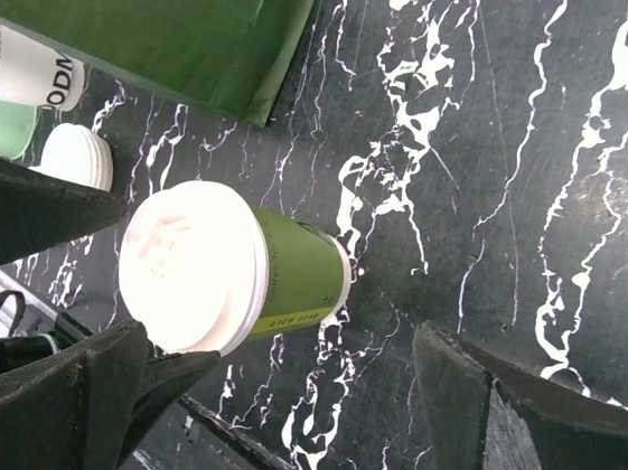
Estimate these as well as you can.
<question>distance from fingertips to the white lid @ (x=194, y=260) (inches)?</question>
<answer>3.7 in</answer>
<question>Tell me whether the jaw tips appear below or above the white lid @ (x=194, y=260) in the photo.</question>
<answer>below</answer>
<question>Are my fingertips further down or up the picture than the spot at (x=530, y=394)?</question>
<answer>up</answer>
